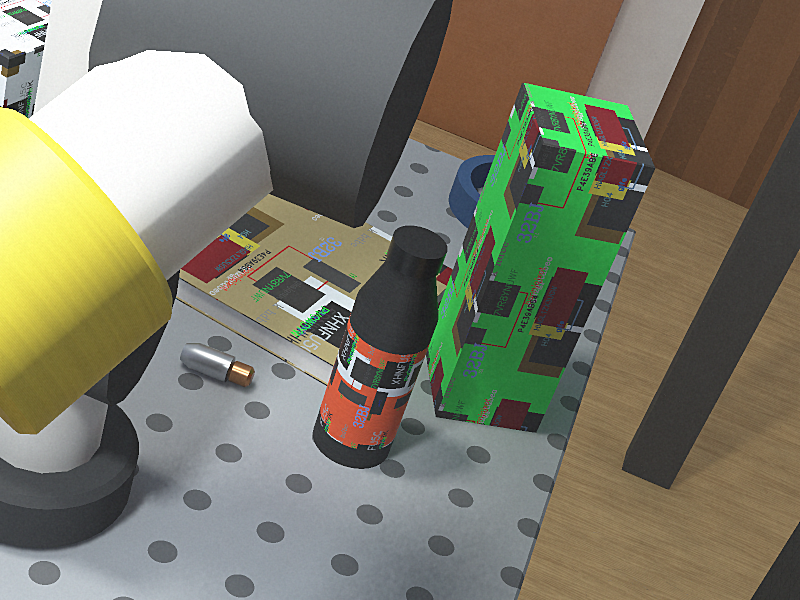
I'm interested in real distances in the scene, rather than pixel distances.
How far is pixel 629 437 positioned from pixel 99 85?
83.91 inches

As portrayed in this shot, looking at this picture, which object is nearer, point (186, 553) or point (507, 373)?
point (186, 553)

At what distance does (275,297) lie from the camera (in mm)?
867

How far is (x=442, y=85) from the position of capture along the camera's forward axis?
308.8 centimetres

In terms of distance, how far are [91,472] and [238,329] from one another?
7.69 inches

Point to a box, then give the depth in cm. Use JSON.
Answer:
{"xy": [535, 256], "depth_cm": 77.5}

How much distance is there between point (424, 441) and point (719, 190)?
8.448ft

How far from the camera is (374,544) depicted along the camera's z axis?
29.21 inches

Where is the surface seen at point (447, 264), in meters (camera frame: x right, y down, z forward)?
(0.034, -0.025, 0.985)

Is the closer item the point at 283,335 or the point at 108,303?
the point at 108,303

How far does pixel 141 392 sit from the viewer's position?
2.581ft

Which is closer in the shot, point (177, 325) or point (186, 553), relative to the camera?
point (186, 553)

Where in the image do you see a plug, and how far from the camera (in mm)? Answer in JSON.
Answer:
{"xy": [216, 364], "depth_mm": 804}

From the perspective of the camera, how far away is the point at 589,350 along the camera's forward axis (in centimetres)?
94.8

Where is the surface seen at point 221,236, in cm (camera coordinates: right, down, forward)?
(-11.8, -4.2, 90.4)

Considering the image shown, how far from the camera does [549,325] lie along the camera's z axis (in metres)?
0.806

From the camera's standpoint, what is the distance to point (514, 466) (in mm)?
827

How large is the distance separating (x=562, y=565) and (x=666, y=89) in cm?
145.9

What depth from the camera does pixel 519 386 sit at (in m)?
0.833
